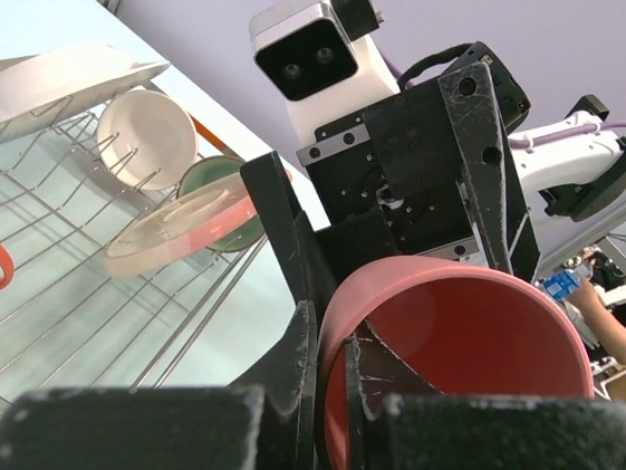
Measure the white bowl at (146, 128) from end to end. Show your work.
Physical span ~ 11.4 cm
Edge pixels: (117, 176), (175, 101)
Span in the image = sqrt((175 - 117)**2 + (176 - 101)**2) = 95 px
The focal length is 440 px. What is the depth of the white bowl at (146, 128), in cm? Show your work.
Depth = focal length * physical span / span in the image = 440 * 11.4 / 95 = 52.8 cm
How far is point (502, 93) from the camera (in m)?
0.270
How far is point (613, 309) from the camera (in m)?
1.490
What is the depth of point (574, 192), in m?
0.501
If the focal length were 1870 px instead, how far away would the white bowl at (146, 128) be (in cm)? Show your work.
Depth = focal length * physical span / span in the image = 1870 * 11.4 / 95 = 224.4 cm
